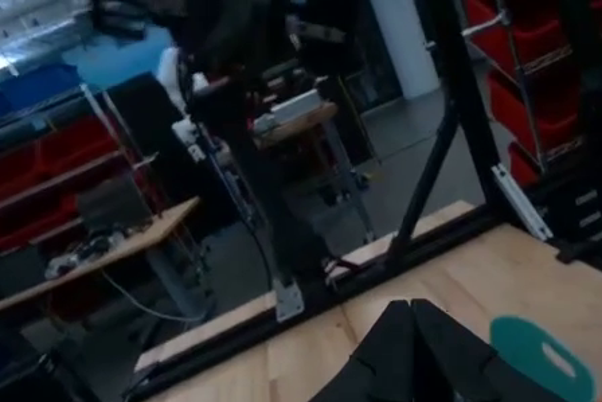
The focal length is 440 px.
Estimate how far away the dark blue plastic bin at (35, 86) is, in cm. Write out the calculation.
True size ≈ 48.5 cm
Edge pixels: (7, 97), (76, 71)
Apparent size = √((76 - 7)² + (97 - 71)²) = 74 px
Distance = focal length × true size / apparent size = 440 × 48.5 / 74 = 288.4 cm
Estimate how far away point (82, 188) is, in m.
3.275
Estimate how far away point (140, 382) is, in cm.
76.1
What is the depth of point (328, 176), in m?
3.755
